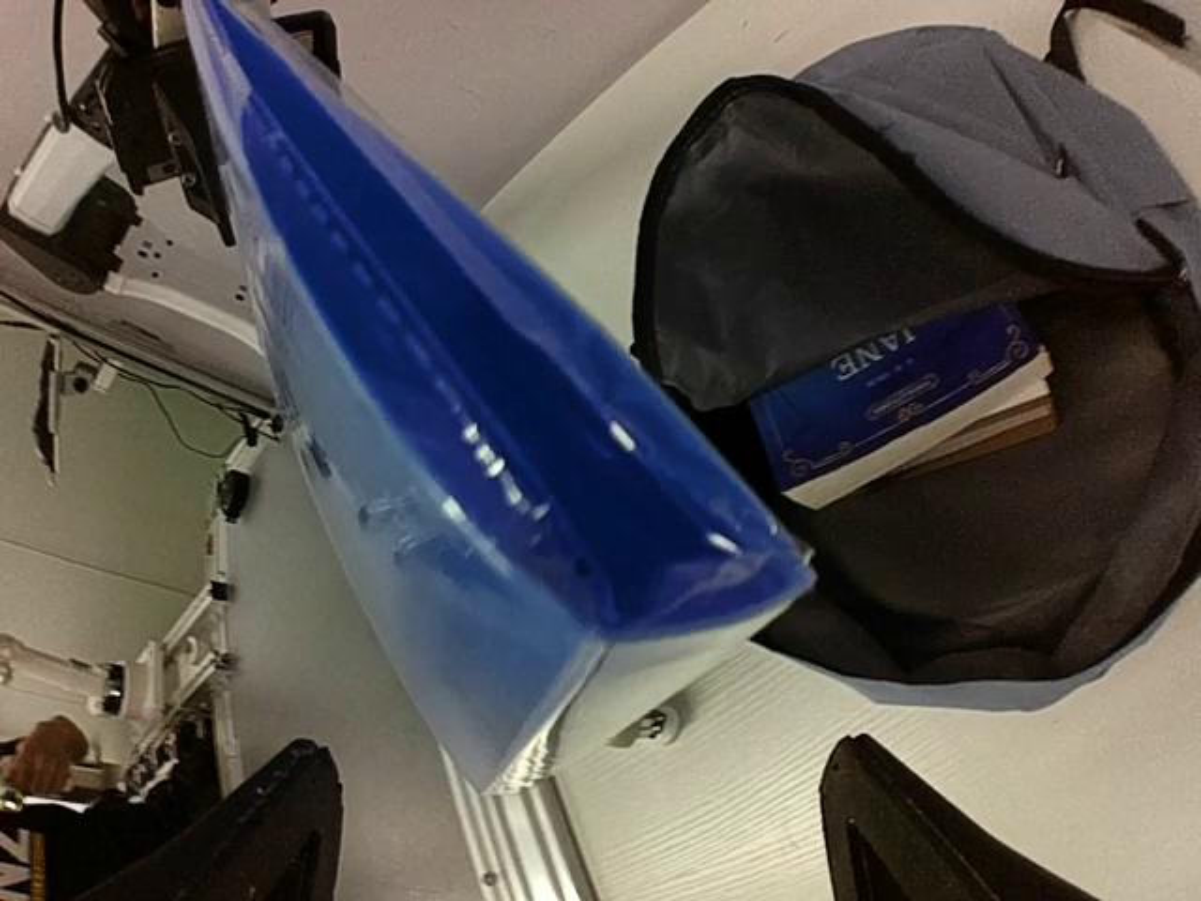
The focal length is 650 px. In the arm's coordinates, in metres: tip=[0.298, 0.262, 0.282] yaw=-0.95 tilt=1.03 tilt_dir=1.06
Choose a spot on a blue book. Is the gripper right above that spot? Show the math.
Blue book: at (894, 395)
Going straight down, the gripper lands at: (895, 718)
Offset right in the image ≈ 0.036 m
Offset up in the image ≈ 0.150 m
Image right, in the arm's axes = (cos(yaw), sin(yaw)) = (cos(-0.95), sin(-0.95)) = (0.582, -0.813)
Image up, in the arm's axes = (-sin(yaw), cos(yaw)) = (0.813, 0.582)
Move = offset right × image right + offset up × image up = 0.036 × (0.582, -0.813) + 0.150 × (0.813, 0.582) = (0.143, 0.058) m
Target = tip + move = (0.298, 0.262) + (0.143, 0.058) = (0.441, 0.320) m
Length of the move = √(0.143² + 0.058²) = 0.154 m
Lined up (within 0.02 m)? 0.154 ≥ 0.02, so no
